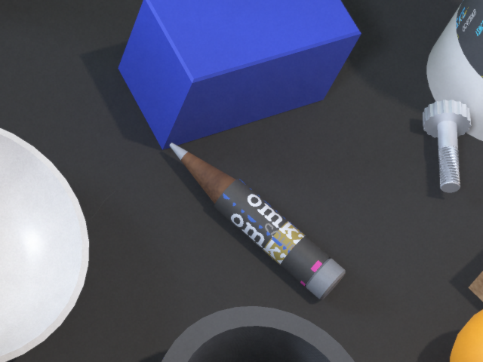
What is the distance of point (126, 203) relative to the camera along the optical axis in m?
0.73

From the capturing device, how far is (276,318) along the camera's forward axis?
0.67 metres

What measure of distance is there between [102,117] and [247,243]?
92 millimetres

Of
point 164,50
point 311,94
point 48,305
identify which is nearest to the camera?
point 48,305

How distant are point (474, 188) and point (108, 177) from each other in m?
0.19

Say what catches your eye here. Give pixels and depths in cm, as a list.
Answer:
- marker (266, 226): 72.8 cm

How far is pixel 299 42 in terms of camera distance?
73.3 cm

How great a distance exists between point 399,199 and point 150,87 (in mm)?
136

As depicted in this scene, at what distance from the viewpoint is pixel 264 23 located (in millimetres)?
733

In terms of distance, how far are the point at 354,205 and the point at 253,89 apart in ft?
0.26

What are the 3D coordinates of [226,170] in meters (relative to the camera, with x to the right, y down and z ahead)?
(-0.007, -0.005, 0.758)

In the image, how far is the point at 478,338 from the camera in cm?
69.4

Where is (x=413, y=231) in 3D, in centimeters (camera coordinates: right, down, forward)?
(8.4, 2.4, 77.0)

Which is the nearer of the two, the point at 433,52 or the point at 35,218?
the point at 35,218

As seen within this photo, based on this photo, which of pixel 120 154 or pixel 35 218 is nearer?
pixel 35 218

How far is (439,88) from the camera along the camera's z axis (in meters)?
0.81

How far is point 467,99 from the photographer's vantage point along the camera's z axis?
2.608 feet

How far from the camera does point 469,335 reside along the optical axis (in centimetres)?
69.9
